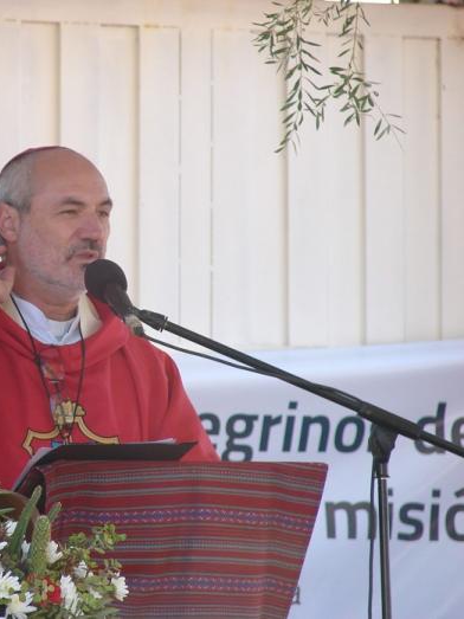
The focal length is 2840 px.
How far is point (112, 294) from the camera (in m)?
6.717
